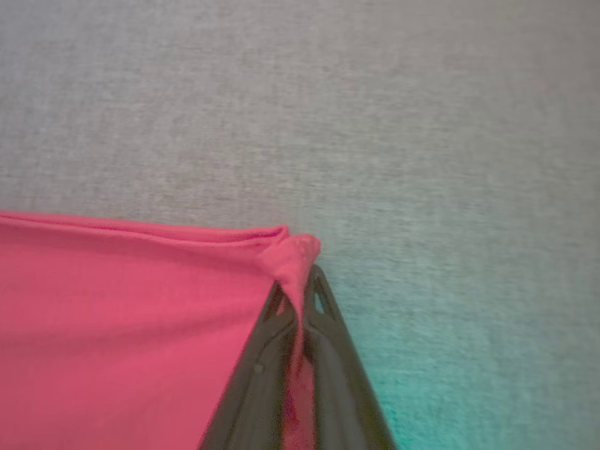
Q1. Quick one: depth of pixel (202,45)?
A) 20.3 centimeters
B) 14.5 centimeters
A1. B

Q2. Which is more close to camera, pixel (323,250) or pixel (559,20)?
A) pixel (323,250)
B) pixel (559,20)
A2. A

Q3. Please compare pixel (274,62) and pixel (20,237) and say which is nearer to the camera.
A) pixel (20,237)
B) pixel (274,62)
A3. A

